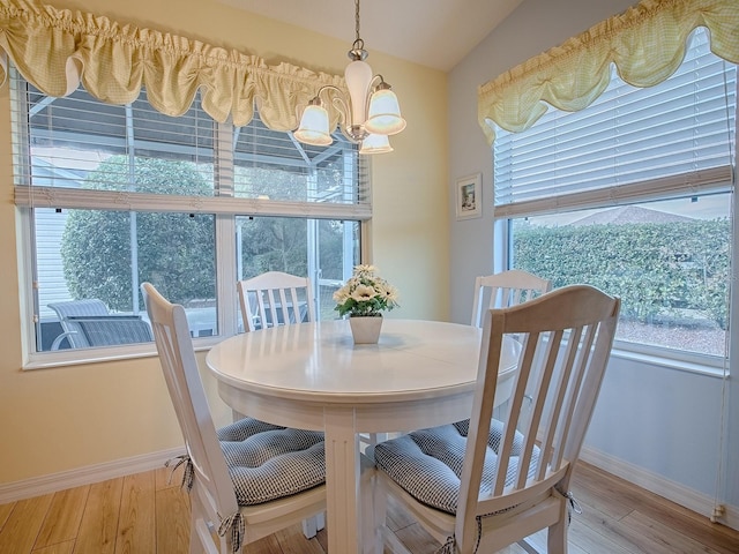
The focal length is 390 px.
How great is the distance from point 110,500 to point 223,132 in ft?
6.54

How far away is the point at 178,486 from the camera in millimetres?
1921

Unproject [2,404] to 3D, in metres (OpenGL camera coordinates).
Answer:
(-1.69, -0.59, -1.78)

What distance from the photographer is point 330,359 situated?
127cm

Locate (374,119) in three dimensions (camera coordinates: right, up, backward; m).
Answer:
(0.02, 0.58, -1.41)

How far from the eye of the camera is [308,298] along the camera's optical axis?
85.0 inches

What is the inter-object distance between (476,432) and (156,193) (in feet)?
6.66

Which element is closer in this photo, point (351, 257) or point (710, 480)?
point (710, 480)

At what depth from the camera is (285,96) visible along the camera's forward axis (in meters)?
2.30

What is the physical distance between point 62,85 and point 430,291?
2.44 meters

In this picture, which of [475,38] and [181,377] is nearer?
[181,377]

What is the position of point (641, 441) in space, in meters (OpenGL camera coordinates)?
(1.31, -0.79, -1.85)

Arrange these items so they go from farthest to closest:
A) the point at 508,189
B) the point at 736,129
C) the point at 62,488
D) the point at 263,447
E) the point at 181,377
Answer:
the point at 508,189 → the point at 62,488 → the point at 736,129 → the point at 263,447 → the point at 181,377

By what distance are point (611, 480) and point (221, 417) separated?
82.7 inches

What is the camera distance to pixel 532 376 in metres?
2.21

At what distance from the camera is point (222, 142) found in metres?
2.28

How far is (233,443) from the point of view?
1290 millimetres

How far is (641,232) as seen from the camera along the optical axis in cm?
192

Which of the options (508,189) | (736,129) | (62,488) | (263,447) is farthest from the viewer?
(508,189)

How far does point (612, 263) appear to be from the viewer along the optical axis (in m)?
2.05

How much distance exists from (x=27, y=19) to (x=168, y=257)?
1200mm

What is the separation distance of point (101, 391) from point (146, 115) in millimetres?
1475

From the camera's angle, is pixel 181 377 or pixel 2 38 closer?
pixel 181 377
